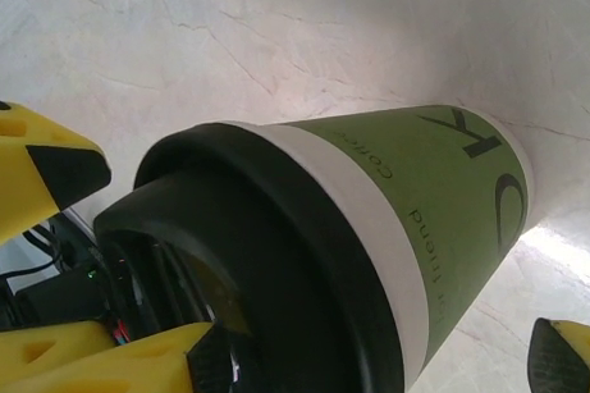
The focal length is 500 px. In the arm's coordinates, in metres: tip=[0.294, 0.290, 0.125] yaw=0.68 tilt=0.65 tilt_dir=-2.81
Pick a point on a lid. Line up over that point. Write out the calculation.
Lid: at (260, 297)
Where the gripper would land: (388, 339)
Gap right in the picture ≈ -0.016 m
Gap up in the picture ≈ 0.013 m
Picture right, in the arm's axes = (cos(yaw), sin(yaw)) = (cos(0.68), sin(0.68)) = (0.778, 0.629)
Picture up, in the arm's axes = (-sin(yaw), cos(yaw)) = (-0.629, 0.778)
Move = gap right · picture right + gap up · picture up = -0.016 · (0.778, 0.629) + 0.013 · (-0.629, 0.778) = (-0.021, 0.000) m
Target = tip + move = (0.294, 0.290) + (-0.021, 0.000) = (0.273, 0.290) m
Distance to move = √((-0.021)² + 0.000²) = 0.021 m
Lined up before the move (within 0.02 m)? 0.021 ≥ 0.02, so no
